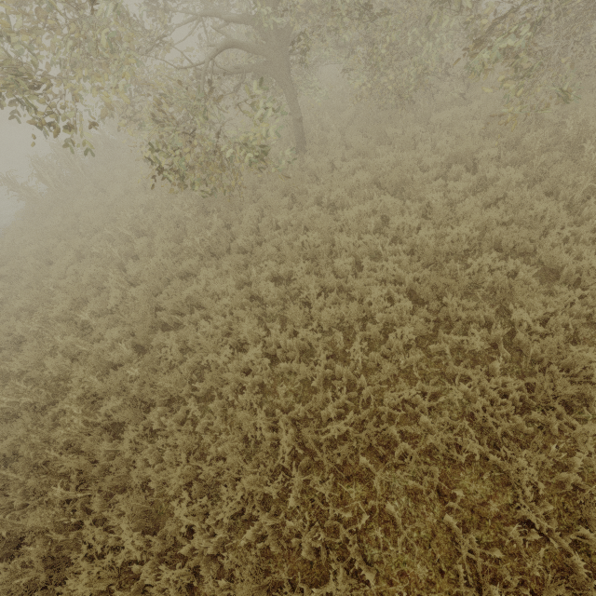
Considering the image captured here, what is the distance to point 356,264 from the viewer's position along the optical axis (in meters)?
7.15

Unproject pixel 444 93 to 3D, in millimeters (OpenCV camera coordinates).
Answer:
(4830, -6731, 9812)

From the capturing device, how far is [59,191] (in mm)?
13672

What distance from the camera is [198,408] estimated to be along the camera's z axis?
6.01 m

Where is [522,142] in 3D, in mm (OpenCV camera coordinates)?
(5474, -3797, 7254)

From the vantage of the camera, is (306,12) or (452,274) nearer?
(452,274)

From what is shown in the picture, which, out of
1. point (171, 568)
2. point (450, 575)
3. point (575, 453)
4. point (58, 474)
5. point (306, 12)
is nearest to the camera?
point (450, 575)

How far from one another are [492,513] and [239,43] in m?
10.8

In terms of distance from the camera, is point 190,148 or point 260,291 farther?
point 260,291

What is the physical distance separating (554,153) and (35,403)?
13736 mm

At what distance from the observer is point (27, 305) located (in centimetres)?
938

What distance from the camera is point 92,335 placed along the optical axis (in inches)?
294

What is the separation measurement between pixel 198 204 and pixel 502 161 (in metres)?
8.78

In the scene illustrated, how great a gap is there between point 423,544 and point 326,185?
8.28 meters

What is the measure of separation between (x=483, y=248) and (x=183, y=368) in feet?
22.0

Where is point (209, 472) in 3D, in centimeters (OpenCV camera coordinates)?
(-145, 287, 490)

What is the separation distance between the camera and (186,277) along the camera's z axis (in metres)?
8.41

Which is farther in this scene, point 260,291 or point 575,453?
point 260,291

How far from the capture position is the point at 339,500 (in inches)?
176

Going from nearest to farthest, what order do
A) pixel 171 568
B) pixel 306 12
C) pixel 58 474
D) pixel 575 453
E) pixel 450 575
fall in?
pixel 450 575
pixel 575 453
pixel 171 568
pixel 58 474
pixel 306 12

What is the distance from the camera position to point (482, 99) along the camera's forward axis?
9031 millimetres

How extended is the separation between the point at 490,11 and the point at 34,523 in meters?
12.7

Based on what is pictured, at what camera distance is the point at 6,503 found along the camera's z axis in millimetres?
5570
